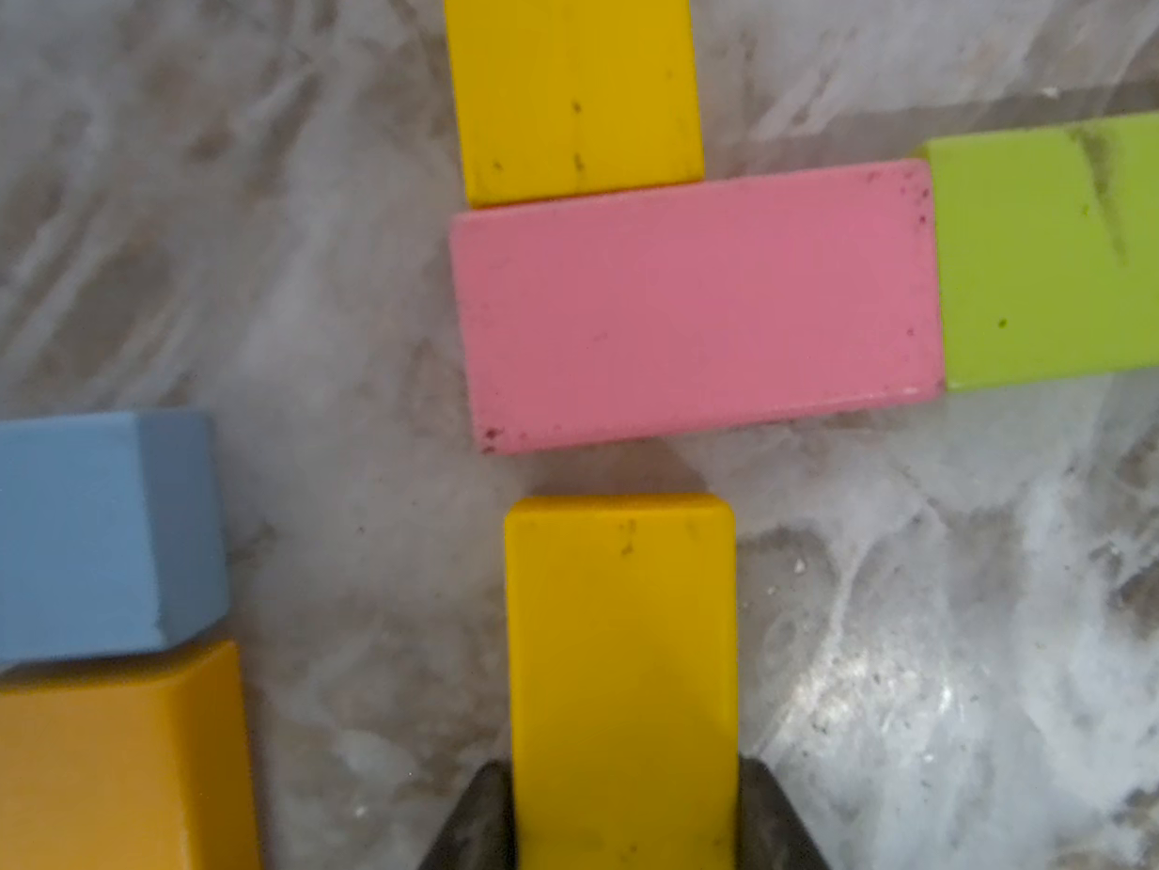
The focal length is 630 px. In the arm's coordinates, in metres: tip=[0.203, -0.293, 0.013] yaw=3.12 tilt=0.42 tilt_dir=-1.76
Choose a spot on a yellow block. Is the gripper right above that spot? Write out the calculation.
Yellow block: at (621, 630)
Where the gripper would land: (627, 793)
Gap right in the image ≈ -0.002 m
Gap up in the image ≈ 0.028 m
Image right, in the arm's axes = (cos(yaw), sin(yaw)) = (cos(3.12), sin(3.12)) = (-1.000, 0.022)
Image up, in the arm's axes = (-sin(yaw), cos(yaw)) = (-0.022, -1.000)
Move = gap right * image right + gap up * image up = -0.002 * (-1.000, 0.022) + 0.028 * (-0.022, -1.000) = (0.001, -0.028) m
Target = tip + move = (0.203, -0.293) + (0.001, -0.028) = (0.204, -0.321) m
Length of the move = sqrt(0.001^2 + (-0.028)^2) = 0.028 m
Lined up (within 0.02 m)? 0.028 >= 0.02, so no
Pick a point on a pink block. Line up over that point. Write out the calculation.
Pink block: at (696, 306)
Where the gripper would land: (627, 793)
Gap right in the image ≈ 0.008 m
Gap up in the image ≈ 0.066 m
Image right, in the arm's axes = (cos(yaw), sin(yaw)) = (cos(3.12), sin(3.12)) = (-1.000, 0.022)
Image up, in the arm's axes = (-sin(yaw), cos(yaw)) = (-0.022, -1.000)
Move = gap right * image right + gap up * image up = 0.008 * (-1.000, 0.022) + 0.066 * (-0.022, -1.000) = (-0.009, -0.066) m
Target = tip + move = (0.203, -0.293) + (-0.009, -0.066) = (0.194, -0.359) m
Length of the move = sqrt((-0.009)^2 + (-0.066)^2) = 0.067 m
Lined up to begin with (within 0.02 m)? 0.067 >= 0.02, so no
